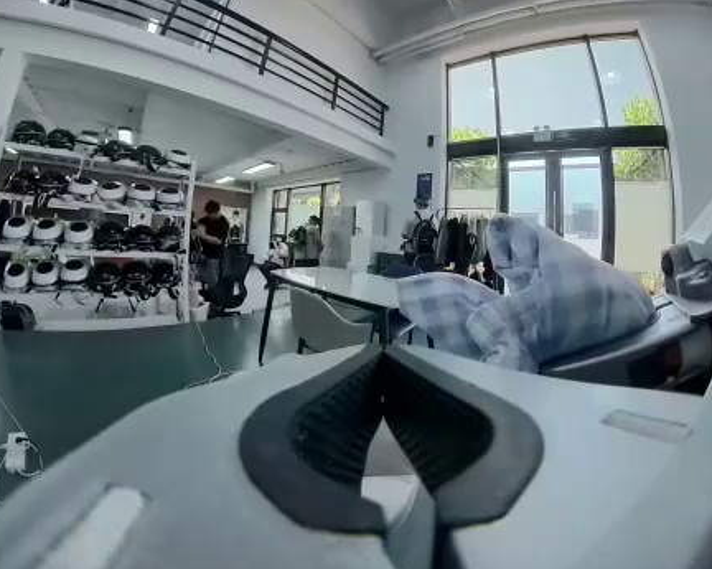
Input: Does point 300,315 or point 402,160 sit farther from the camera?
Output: point 402,160
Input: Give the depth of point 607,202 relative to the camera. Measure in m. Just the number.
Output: 2.31
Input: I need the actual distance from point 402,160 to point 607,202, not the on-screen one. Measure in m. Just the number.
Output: 3.34
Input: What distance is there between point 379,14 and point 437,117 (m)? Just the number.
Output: 2.54
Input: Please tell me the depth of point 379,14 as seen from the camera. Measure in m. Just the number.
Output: 2.99
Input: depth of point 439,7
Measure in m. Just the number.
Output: 2.61
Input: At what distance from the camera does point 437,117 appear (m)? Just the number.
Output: 3.47
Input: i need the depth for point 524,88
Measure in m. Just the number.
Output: 2.63
